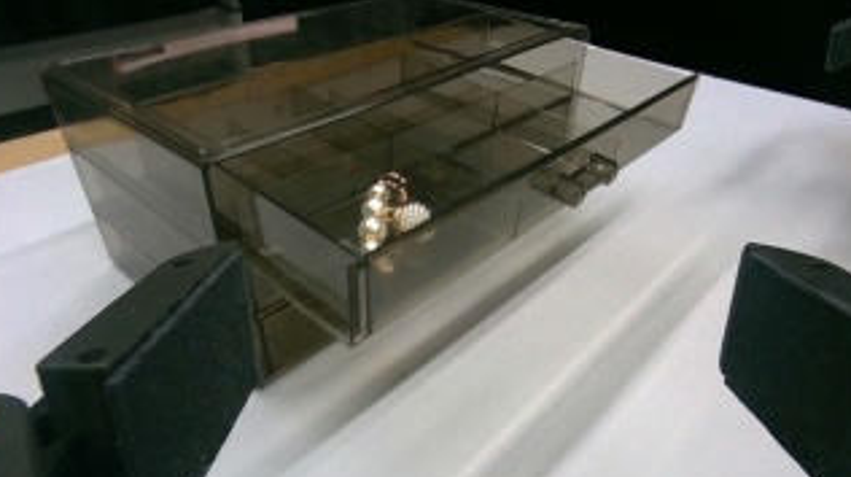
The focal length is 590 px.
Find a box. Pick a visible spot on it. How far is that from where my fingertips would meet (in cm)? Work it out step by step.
Where the fingertips would meet: pixel (500, 332), depth ≈ 11.2 cm
Box: pixel (362, 136), depth ≈ 23.7 cm
Forward = object depth − fingertip depth = 23.7 − 11.2 = 12.5 cm
Right of the fingertips ≈ -4.4 cm
Down from the fingertips ≈ -7.3 cm
Distance = √(forward² + right² + down²) = √(12.5² + (-4.4)² + (-7.3)²) = 15.1 cm
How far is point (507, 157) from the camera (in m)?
0.302
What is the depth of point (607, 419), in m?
0.240
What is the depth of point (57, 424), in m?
0.064
